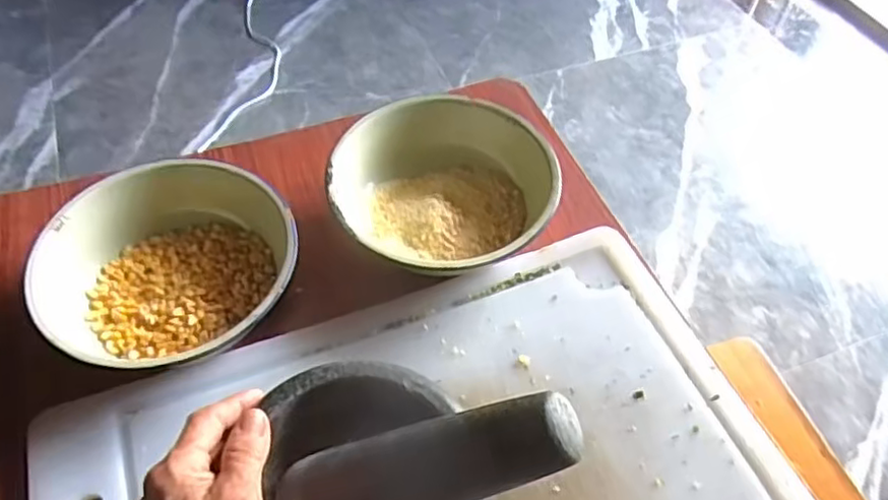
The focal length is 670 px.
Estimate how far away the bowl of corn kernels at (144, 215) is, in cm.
51.4
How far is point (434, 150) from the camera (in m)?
0.558
